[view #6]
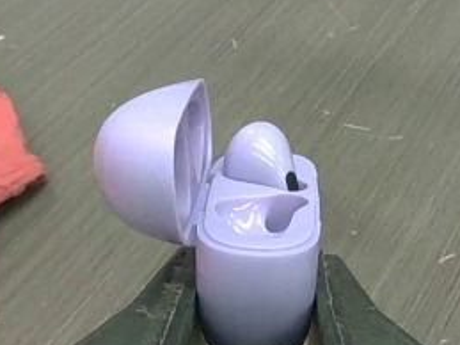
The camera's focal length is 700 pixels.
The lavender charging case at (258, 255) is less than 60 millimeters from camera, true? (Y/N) N.
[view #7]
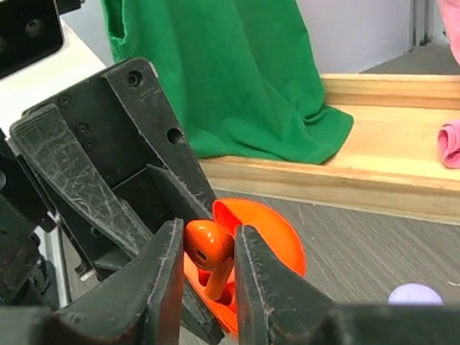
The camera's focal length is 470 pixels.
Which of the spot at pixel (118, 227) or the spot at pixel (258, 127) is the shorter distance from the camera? The spot at pixel (118, 227).
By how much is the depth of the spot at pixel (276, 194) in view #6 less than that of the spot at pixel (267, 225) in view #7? 42 millimeters.
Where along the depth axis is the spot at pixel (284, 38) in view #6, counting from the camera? About 513 millimeters.
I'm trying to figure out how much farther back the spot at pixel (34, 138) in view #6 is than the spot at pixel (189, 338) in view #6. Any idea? About 376 millimeters.
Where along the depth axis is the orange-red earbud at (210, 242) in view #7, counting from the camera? About 141 millimeters.
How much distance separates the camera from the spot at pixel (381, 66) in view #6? About 467 millimeters.
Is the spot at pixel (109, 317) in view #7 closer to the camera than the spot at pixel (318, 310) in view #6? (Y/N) Y.
